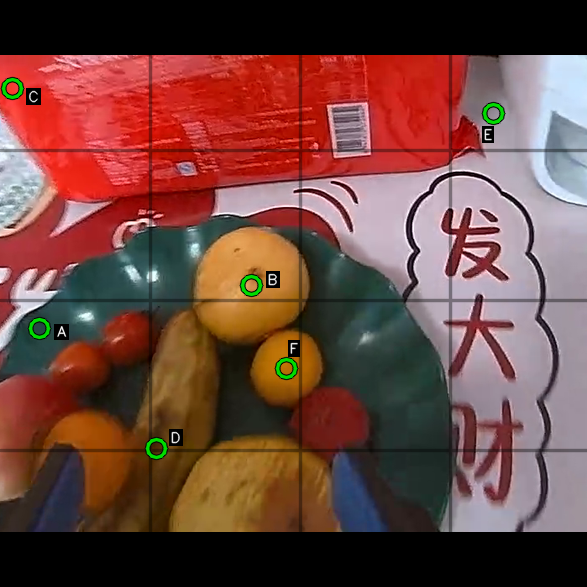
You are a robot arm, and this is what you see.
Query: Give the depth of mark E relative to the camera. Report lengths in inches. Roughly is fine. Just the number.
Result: 13
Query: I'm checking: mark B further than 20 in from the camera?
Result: nope
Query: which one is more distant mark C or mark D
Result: mark C
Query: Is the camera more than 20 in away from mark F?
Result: nope
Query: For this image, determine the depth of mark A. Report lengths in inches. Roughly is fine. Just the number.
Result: 10
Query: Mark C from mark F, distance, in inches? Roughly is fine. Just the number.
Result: 8
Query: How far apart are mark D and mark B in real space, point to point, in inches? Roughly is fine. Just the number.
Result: 3
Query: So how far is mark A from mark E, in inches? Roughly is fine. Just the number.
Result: 13
